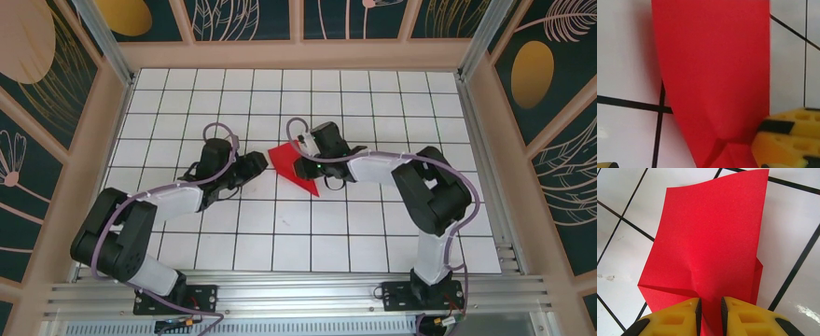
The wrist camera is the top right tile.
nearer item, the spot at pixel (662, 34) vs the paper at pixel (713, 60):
spot at pixel (662, 34)
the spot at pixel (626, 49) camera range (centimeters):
15.4
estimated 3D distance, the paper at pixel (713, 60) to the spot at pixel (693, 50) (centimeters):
1.6
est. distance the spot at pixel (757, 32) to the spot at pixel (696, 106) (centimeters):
6.4
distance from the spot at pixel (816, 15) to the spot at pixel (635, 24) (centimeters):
27.2
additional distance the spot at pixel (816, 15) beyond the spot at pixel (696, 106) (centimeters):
18.5
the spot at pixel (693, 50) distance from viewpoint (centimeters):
17.1
